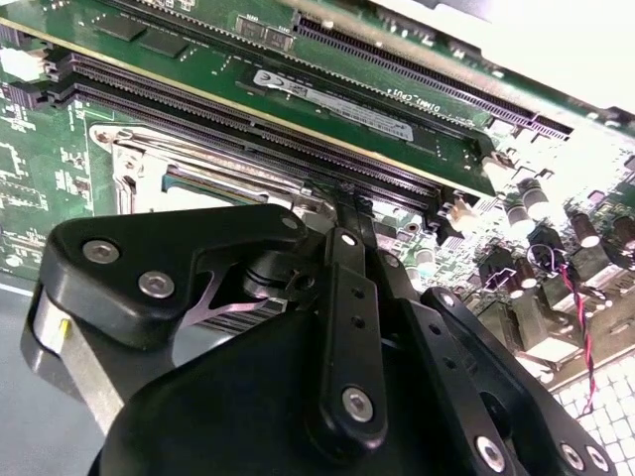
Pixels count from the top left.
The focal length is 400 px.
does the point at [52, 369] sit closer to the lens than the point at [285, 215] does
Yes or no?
yes

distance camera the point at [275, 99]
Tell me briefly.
Approximately 104 mm.

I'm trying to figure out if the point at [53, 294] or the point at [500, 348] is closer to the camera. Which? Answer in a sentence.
That's the point at [53, 294].

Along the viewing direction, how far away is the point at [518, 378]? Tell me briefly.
About 94 mm from the camera.

